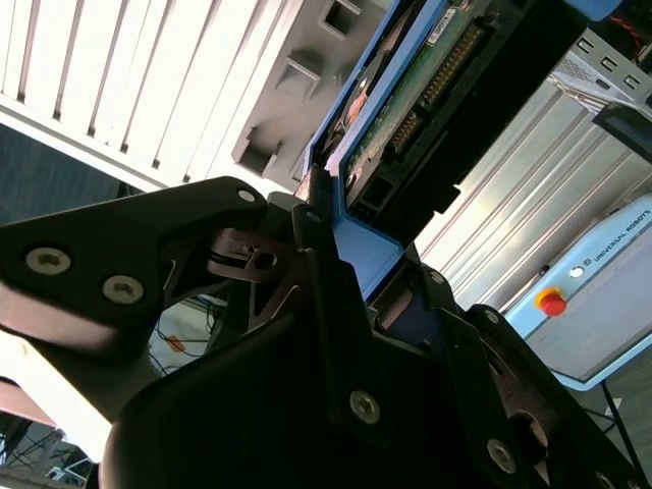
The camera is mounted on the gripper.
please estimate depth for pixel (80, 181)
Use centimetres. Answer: ~139.0 cm
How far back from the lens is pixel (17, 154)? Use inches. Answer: ~53.3 in
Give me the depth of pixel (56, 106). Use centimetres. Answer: ~45.6 cm
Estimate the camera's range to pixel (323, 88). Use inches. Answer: ~16.9 in
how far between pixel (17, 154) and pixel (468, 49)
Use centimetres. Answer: ~166.8 cm
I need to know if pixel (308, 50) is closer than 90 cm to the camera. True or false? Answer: true
